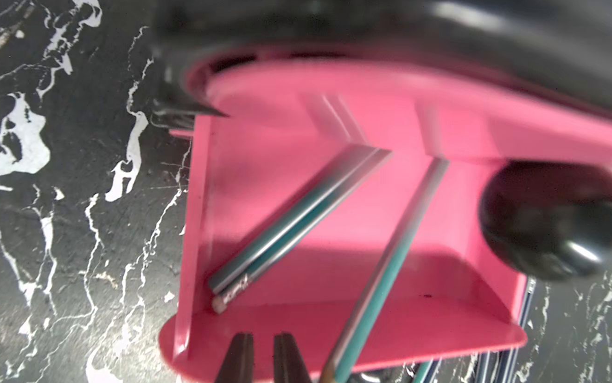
<question>Is the gap between the camera and the spot at pixel (5, 205) smaller than 10 centimeters?
A) No B) Yes</question>
<answer>A)</answer>
<question>The spot at pixel (267, 329) vs the spot at pixel (239, 344): is the first one farther from the camera?
A) No B) Yes</question>
<answer>B)</answer>
<question>Depth check: which is nearer the camera, the spot at pixel (9, 153) or the spot at pixel (537, 230)?
A) the spot at pixel (9, 153) B) the spot at pixel (537, 230)</question>
<answer>B)</answer>
<question>Please report the distance between the lens and the spot at pixel (325, 327).
A) 14.3 centimeters B) 30.1 centimeters</question>
<answer>A)</answer>
<question>How far into the scene is the spot at pixel (262, 208), counting from the camera?
A) 14.0 centimeters B) 2.0 centimeters C) 3.9 centimeters D) 7.3 centimeters</question>
<answer>A)</answer>
